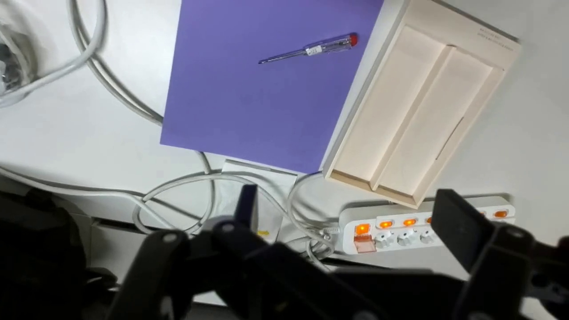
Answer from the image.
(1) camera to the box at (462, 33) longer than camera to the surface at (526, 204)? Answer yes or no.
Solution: no
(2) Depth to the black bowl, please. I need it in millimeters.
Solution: not in frame
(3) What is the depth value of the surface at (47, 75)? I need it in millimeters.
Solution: 450
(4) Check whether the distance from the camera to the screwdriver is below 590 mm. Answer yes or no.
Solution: yes
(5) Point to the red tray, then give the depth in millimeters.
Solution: no red tray visible
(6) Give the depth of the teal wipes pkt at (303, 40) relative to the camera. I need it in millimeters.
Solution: teal wipes pkt not visible
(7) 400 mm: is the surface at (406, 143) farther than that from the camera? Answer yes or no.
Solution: yes
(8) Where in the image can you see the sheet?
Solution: (249, 107)
